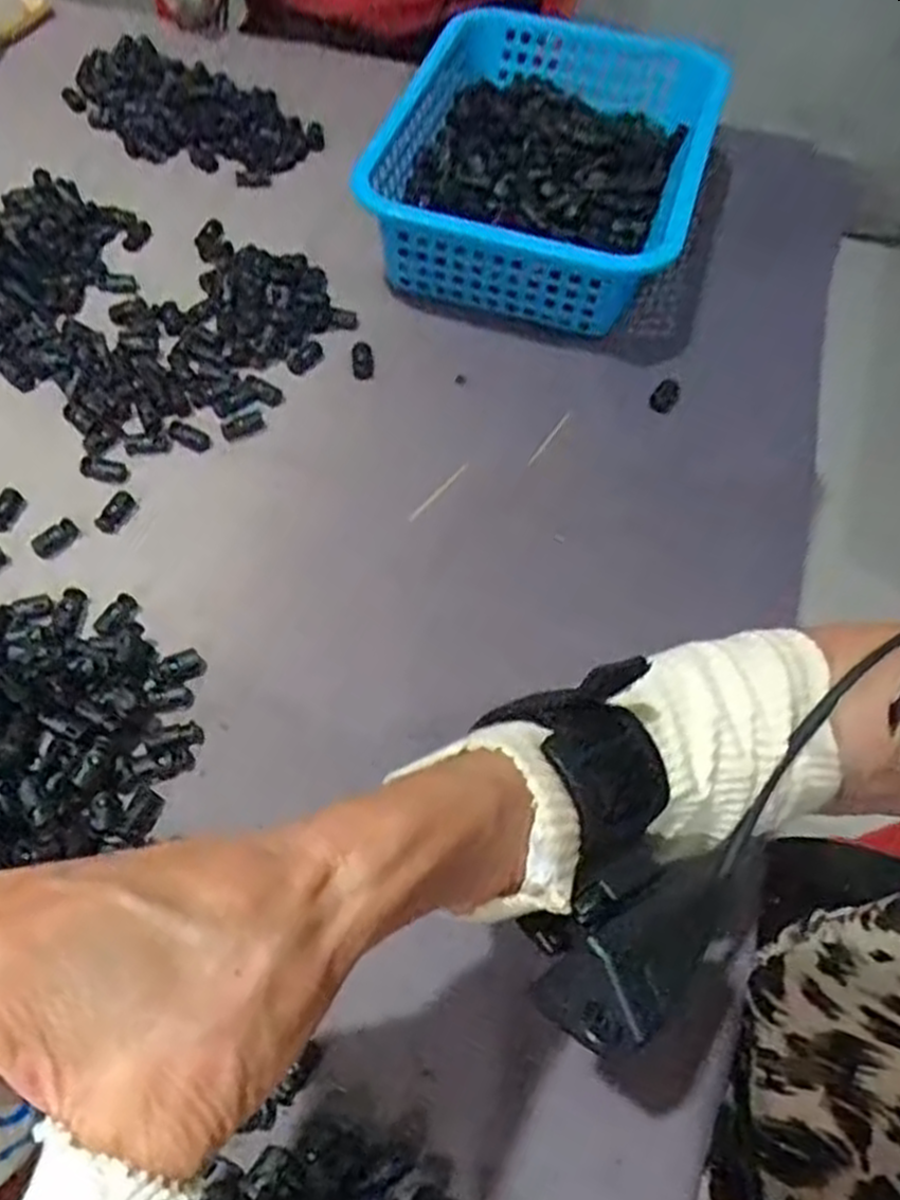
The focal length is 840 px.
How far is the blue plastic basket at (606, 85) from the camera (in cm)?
63.1
